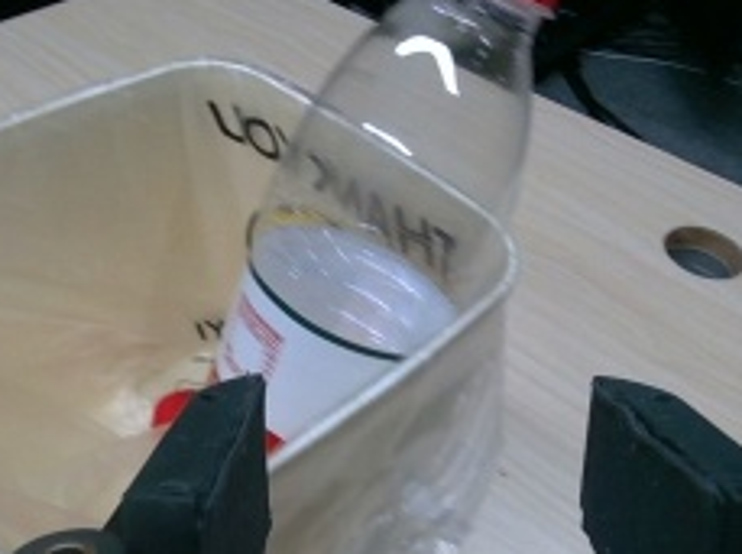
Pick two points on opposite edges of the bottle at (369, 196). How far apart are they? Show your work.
Actual span ≈ 4.8 cm
Edges: (287, 153), (453, 241)
Apparent span = √((453 - 287)² + (241 - 153)²) = 188 px
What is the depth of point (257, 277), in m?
0.19
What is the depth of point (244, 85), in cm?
25.4
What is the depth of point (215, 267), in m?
0.32
